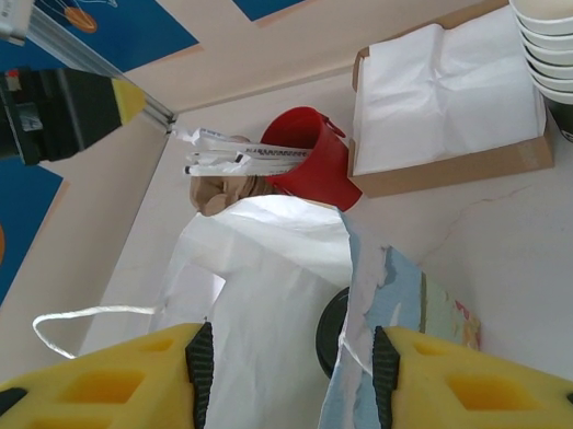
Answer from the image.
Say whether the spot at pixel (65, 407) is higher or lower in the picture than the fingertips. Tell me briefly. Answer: In the picture, the spot at pixel (65, 407) appears lower than the fingertips.
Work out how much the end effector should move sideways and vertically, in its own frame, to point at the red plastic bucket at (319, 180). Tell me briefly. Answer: It's 32 mm right and 143 mm down.
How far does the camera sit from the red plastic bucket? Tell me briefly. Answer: Looks like 502 mm.
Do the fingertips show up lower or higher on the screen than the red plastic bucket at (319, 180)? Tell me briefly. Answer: The fingertips are lower in the image.
